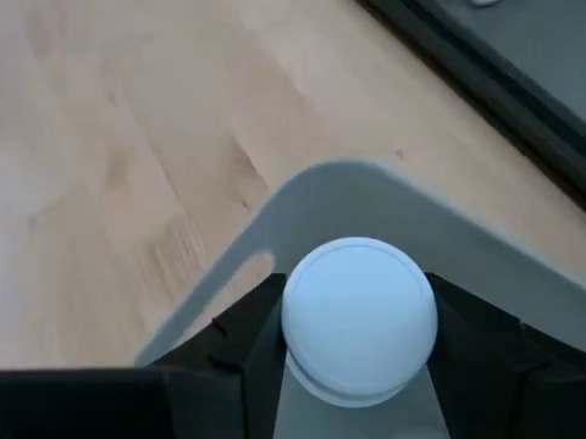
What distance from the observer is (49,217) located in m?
0.255

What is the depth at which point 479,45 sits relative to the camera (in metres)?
0.191

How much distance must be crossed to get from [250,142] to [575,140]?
0.163 metres

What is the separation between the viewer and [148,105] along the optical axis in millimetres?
267

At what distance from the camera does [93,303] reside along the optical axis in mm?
223

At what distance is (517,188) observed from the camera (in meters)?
0.180

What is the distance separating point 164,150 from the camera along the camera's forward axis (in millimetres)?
248

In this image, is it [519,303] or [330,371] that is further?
[519,303]

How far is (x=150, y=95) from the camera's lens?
27.0 cm

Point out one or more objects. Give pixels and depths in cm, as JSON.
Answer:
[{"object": "cap", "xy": [359, 317], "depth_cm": 8.3}]

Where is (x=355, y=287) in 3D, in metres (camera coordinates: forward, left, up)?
(0.085, -0.014, -0.015)

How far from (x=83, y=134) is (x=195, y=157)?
94 millimetres

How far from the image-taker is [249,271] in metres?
0.201

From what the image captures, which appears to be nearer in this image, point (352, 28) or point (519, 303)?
point (519, 303)

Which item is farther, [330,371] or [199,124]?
[199,124]

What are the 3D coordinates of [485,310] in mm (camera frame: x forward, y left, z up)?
(77, -39, -18)

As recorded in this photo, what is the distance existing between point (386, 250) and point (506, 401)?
37 millimetres

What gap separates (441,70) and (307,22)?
0.096 metres
